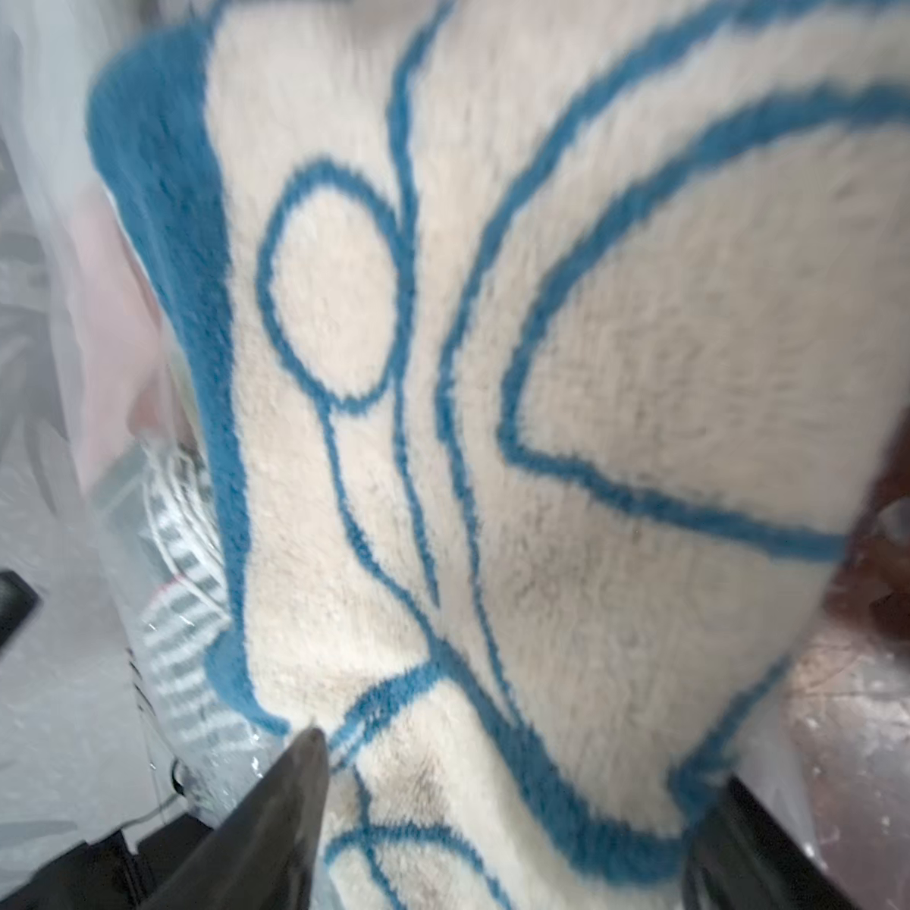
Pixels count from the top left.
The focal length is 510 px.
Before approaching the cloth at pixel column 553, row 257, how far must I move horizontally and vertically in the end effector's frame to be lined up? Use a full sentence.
The in-plane displacement from the gripper axis to the cloth at pixel column 553, row 257 amounts to 8 mm right and 79 mm up.
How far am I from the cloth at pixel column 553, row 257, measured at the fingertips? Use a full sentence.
The straight-line distance between the gripper tips and the cloth at pixel column 553, row 257 is 81 mm.
